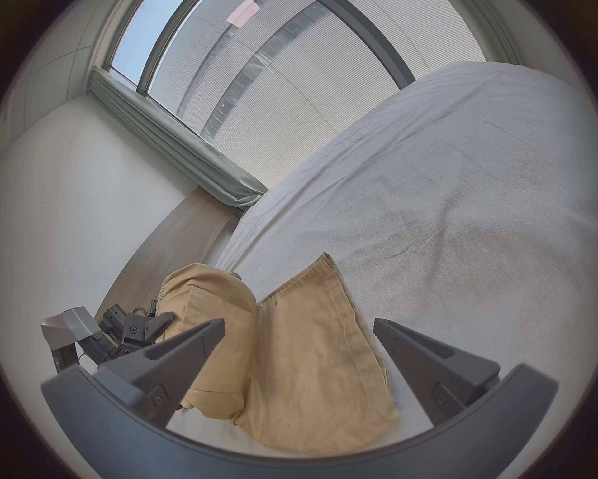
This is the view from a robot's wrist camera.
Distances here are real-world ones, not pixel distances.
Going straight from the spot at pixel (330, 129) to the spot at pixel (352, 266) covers 114 cm.
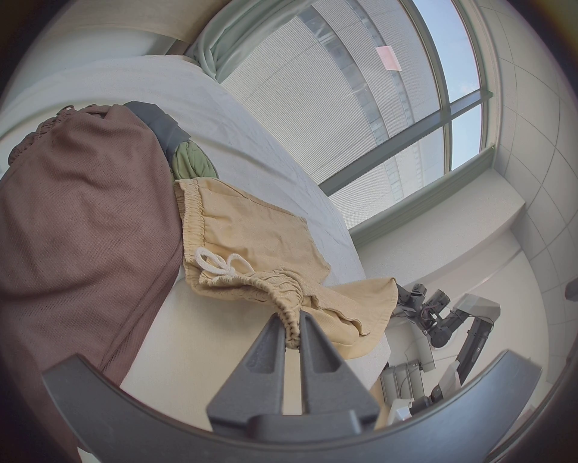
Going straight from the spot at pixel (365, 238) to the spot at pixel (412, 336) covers 177 cm.
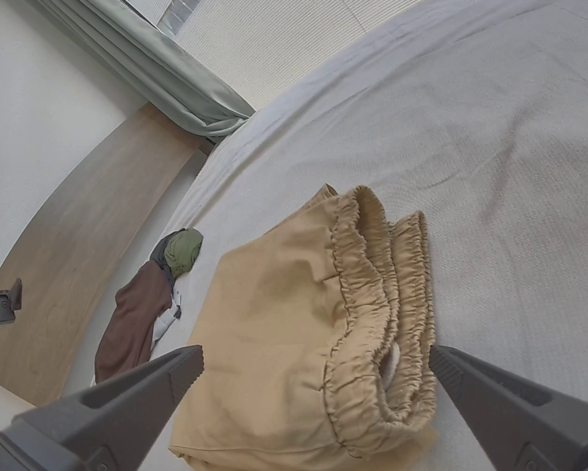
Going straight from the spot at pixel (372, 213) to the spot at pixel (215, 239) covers 38 cm.
